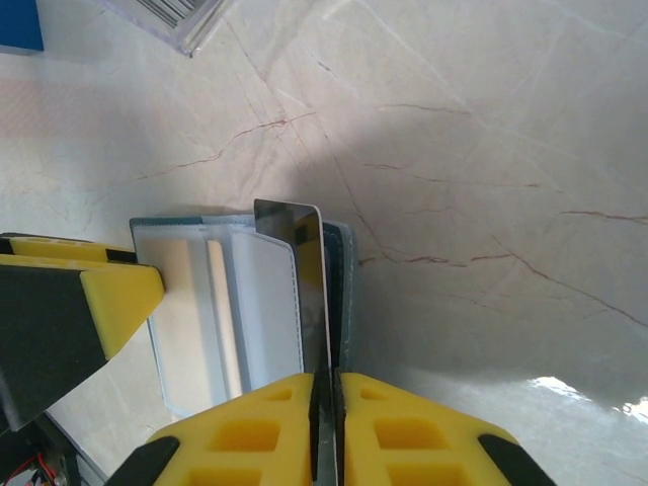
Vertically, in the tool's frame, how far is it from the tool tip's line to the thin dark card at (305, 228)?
up by 1.0 in
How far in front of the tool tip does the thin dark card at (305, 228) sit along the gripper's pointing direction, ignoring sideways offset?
1.5 in
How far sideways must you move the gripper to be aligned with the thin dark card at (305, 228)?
left by 0.2 in
